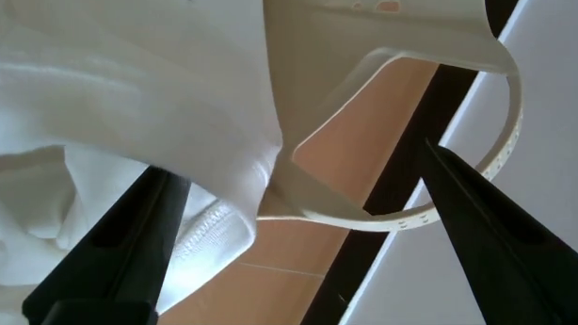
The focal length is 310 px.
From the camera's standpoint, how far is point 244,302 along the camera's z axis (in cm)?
59.1

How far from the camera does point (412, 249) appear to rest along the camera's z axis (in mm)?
555

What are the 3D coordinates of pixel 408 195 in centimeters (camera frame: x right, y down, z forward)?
(22.6, 6.2, 58.4)

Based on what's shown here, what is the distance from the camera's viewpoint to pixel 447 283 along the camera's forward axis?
0.49 m

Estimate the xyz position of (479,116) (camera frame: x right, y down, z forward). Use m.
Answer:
(0.331, -0.080, 0.535)

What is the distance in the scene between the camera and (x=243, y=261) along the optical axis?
0.56m

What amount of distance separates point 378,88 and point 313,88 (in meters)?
0.37

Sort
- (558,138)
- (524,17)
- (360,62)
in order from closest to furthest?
(360,62)
(558,138)
(524,17)

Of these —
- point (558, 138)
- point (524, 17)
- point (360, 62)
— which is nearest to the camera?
point (360, 62)

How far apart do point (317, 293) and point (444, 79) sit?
51.0 centimetres

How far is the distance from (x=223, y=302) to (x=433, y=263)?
1.255 feet

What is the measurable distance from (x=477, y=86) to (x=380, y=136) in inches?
7.46

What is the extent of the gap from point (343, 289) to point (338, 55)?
1.809 ft

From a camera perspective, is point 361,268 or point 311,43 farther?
point 361,268

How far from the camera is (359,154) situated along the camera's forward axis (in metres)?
0.58

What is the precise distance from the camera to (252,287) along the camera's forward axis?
0.59 m

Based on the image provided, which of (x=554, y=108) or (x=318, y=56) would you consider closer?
(x=318, y=56)

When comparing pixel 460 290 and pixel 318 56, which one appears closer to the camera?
pixel 318 56

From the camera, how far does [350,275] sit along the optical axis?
637mm

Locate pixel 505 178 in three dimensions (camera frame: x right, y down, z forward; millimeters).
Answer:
(332, 25, 473)

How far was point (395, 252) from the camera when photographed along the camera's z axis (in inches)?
22.82

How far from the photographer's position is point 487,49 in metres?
0.21

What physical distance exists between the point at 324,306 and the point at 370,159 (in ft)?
1.10
